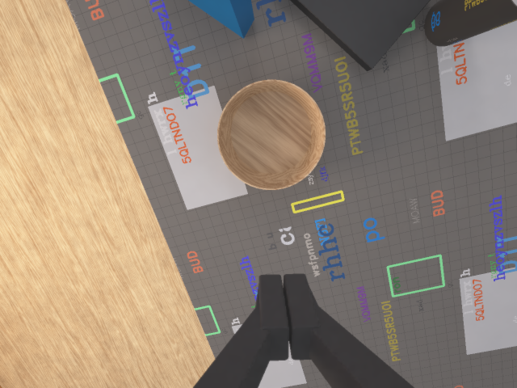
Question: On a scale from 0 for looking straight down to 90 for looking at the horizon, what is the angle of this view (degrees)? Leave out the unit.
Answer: 17

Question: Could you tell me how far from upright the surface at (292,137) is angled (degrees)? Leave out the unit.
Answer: 90

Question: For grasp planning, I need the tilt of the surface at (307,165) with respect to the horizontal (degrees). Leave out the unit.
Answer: 84

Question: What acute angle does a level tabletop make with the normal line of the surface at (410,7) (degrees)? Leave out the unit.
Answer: 90

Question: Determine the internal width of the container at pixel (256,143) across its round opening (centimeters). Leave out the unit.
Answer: 12.8

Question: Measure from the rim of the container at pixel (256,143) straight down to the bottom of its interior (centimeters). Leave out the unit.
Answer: 5.7

